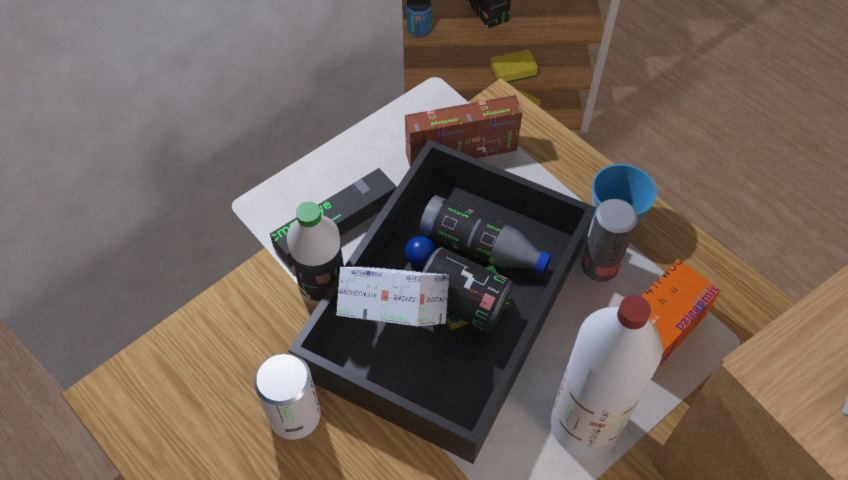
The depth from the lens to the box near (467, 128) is 126.1 cm.
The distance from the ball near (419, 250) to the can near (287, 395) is 29.8 cm.
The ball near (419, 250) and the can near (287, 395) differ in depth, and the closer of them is the can.
